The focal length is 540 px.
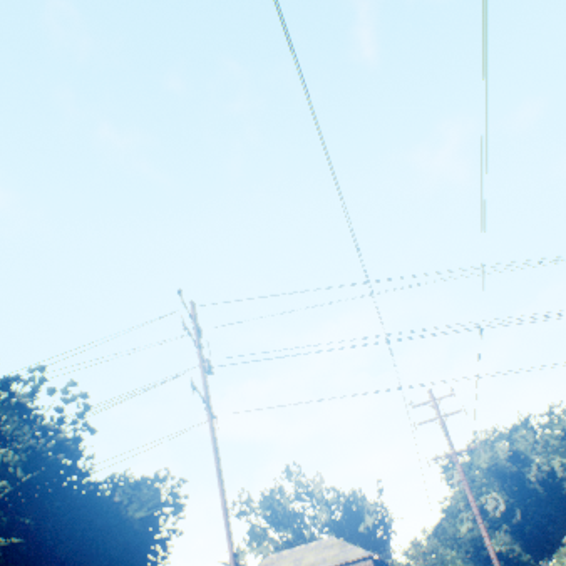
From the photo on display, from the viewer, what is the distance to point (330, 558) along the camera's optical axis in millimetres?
33693

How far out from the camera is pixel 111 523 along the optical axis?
49.9 metres

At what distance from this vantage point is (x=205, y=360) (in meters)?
13.8

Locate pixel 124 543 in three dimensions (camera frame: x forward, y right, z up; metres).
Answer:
(51.07, -15.57, -26.23)

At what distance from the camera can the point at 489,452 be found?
6200 cm

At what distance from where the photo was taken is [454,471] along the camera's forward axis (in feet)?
232

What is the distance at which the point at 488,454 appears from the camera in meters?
62.2

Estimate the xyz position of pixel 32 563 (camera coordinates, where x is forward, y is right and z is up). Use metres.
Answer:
(43.30, -20.81, -23.80)

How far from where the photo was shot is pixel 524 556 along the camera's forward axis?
2212 inches

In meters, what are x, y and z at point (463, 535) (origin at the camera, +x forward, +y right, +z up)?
(60.87, 22.20, -31.32)

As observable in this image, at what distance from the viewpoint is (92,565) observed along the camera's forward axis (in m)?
49.3

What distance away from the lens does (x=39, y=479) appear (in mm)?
47934

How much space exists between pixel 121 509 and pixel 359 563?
83.1 ft
